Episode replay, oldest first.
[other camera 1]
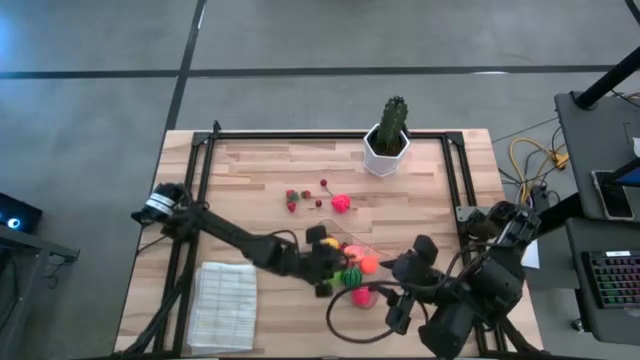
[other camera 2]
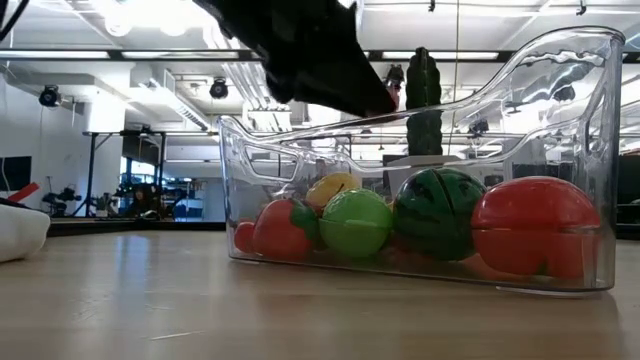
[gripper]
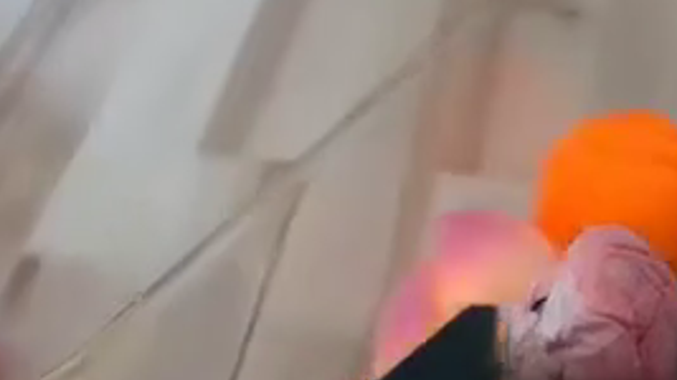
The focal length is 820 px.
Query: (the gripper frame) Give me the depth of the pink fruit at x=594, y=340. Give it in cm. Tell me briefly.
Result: 8.7 centimeters.
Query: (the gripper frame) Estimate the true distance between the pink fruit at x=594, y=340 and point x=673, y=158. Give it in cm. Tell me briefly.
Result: About 13.2 centimeters, straight-line.
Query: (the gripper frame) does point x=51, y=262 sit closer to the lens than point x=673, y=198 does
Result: No.
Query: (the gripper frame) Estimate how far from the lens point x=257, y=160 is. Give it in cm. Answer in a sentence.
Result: It's 29.3 centimeters away.
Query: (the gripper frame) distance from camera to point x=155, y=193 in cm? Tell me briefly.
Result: About 29.7 centimeters.
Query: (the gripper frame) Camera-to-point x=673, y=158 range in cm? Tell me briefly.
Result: 20.3 centimeters or so.
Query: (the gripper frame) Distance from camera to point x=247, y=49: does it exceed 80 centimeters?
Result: No.
